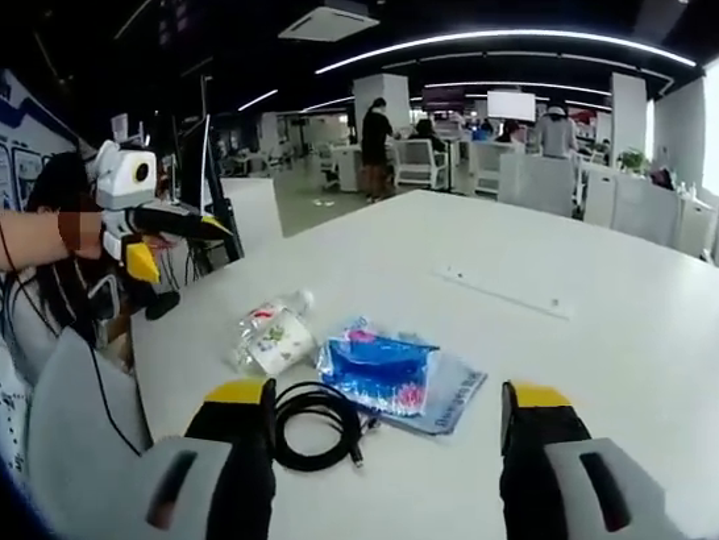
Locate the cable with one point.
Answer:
[314,424]

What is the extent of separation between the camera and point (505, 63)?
3790mm

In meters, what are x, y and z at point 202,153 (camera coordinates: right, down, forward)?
(-0.375, -0.267, 0.535)

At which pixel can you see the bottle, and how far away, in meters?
(267, 333), 0.348 meters

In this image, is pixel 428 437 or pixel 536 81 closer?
pixel 428 437

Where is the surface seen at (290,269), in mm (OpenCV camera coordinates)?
(-162, -1, 640)

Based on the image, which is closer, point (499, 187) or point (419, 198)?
point (419, 198)

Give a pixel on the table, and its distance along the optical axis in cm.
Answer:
[582,339], 31.9 cm

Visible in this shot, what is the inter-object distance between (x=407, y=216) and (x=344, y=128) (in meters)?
5.400

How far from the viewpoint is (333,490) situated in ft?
0.687

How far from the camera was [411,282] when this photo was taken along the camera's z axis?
1.752 feet

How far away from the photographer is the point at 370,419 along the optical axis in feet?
0.918

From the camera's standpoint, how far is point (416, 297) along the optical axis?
488 millimetres

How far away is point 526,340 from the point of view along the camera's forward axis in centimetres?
35.0

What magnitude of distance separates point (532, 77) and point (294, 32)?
4.428 metres

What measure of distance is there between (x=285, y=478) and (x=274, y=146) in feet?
20.687

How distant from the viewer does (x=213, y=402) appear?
0.083 m

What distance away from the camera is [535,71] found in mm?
3538

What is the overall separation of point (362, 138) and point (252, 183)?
6.462 ft

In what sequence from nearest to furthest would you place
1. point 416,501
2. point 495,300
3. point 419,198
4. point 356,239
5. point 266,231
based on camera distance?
point 416,501 < point 495,300 < point 356,239 < point 419,198 < point 266,231

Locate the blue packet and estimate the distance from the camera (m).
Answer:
(378, 372), 0.311 m
